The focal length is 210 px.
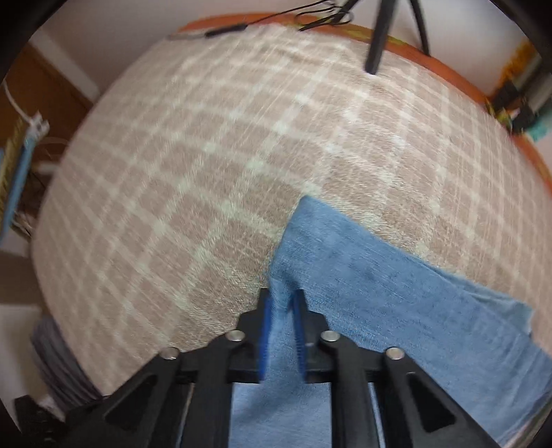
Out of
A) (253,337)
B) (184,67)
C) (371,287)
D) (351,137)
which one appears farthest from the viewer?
(184,67)

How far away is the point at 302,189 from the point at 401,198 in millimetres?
70

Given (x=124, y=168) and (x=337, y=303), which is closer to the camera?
(x=337, y=303)

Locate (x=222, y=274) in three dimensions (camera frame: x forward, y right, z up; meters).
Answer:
(0.130, -0.034, -0.032)

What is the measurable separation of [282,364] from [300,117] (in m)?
0.172

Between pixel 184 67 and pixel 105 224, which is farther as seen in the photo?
pixel 184 67

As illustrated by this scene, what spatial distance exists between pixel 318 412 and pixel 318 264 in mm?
106

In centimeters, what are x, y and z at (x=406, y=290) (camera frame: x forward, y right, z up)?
(11.2, 8.3, -4.2)

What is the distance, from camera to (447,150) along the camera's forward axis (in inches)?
5.11

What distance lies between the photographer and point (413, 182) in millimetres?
129

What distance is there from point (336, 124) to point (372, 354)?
0.148 metres

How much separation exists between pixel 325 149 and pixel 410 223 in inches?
3.06

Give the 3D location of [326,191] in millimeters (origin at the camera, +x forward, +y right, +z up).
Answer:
(135, 33, 21)

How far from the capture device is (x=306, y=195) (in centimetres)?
13.5

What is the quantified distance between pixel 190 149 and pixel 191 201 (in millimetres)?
45

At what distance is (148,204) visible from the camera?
0.481 ft

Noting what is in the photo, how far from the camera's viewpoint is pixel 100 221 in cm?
15.3

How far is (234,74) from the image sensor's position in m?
0.165

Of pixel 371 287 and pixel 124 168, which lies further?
pixel 124 168

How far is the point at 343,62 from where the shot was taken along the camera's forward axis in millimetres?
157

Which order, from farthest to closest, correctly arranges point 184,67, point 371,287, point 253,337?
1. point 184,67
2. point 371,287
3. point 253,337

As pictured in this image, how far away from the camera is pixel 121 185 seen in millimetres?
156

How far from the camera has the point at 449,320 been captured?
0.327ft
